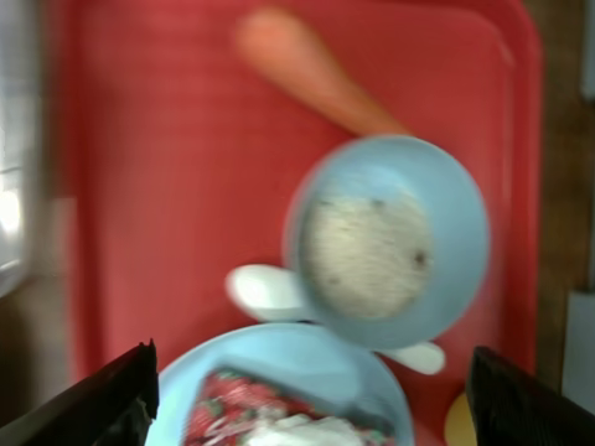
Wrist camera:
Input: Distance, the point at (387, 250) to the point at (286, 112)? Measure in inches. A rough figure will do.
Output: 4 in
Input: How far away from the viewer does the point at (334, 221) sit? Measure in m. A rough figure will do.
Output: 0.25 m
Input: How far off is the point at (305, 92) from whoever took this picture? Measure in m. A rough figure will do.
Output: 0.23 m
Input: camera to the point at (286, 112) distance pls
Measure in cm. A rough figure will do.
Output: 25 cm
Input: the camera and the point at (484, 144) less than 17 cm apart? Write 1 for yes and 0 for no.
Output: 0
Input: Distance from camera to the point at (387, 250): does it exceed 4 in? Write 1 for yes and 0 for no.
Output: 1
